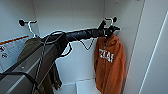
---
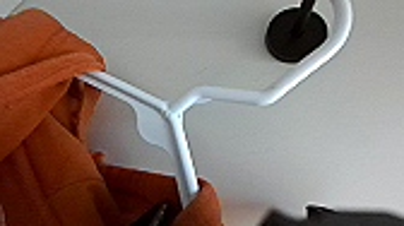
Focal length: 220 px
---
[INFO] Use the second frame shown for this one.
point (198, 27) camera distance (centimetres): 19.3
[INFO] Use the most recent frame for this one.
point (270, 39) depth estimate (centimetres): 17.3
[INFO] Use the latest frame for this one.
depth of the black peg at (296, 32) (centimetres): 16.4
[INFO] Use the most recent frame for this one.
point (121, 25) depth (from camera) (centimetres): 20.9
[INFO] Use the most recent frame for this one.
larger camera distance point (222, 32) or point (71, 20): point (71, 20)
